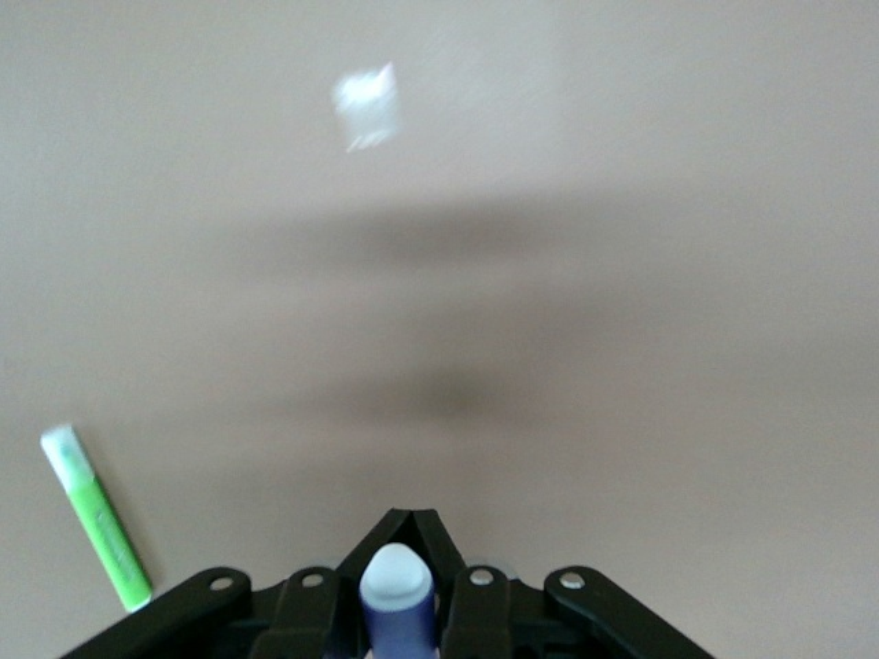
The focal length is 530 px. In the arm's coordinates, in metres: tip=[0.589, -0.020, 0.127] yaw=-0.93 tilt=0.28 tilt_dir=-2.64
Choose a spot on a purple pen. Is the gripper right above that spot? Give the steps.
Purple pen: pixel (398, 591)
Spot straight below the gripper: (433, 364)
Error right in the picture: about 0.003 m
Error up in the picture: about 0.025 m (as if seen from straight overhead; perspective puts the point's pixel below the landing spot)
Picture right, in the arm's axes = (cos(yaw), sin(yaw)) = (cos(-0.93), sin(-0.93)) = (0.598, -0.802)
Picture up, in the arm's axes = (-sin(yaw), cos(yaw)) = (0.802, 0.598)
Move = error right * picture right + error up * picture up = 0.003 * (0.598, -0.802) + 0.025 * (0.802, 0.598) = (0.022, 0.013) m
Goal = tip + move = (0.589, -0.020) + (0.022, 0.013) = (0.611, -0.007) m
Distance to move = sqrt(0.022^2 + 0.013^2) = 0.026 m
Lined up (within 0.02 m)? 0.026 >= 0.02, so no
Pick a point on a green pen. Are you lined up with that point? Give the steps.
Green pen: pixel (96, 518)
Spot straight below the gripper: (433, 364)
Error right in the picture: about -0.206 m
Error up in the picture: about -0.095 m
Picture right, in the arm's axes = (cos(yaw), sin(yaw)) = (cos(-0.93), sin(-0.93)) = (0.598, -0.802)
Picture up, in the arm's axes = (-sin(yaw), cos(yaw)) = (0.802, 0.598)
Move = error right * picture right + error up * picture up = -0.206 * (0.598, -0.802) + (-0.095) * (0.802, 0.598) = (-0.199, 0.108) m
Goal = tip + move = (0.589, -0.020) + (-0.199, 0.108) = (0.390, 0.088) m
Distance to move = sqrt((-0.199)^2 + 0.108^2) = 0.226 m
Lined up (within 0.02 m)? 0.226 >= 0.02, so no
